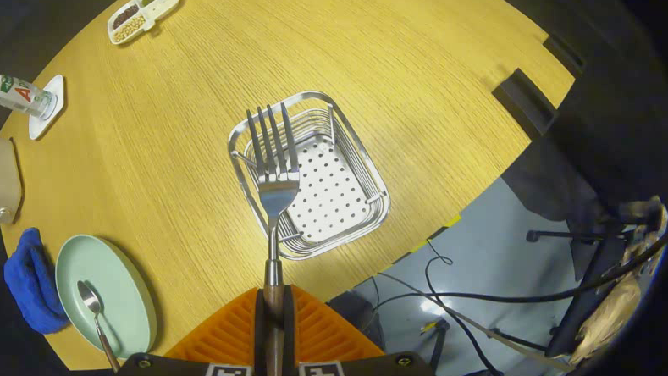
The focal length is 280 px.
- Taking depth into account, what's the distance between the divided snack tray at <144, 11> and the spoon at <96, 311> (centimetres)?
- I'd say 57 centimetres.
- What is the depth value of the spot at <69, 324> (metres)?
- About 0.23 metres.
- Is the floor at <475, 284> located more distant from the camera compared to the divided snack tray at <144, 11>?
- yes
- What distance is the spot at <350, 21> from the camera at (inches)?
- It's about 11 inches away.
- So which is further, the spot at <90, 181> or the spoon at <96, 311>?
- The spot at <90, 181> is the farther one.
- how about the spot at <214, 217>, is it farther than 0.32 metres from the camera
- no
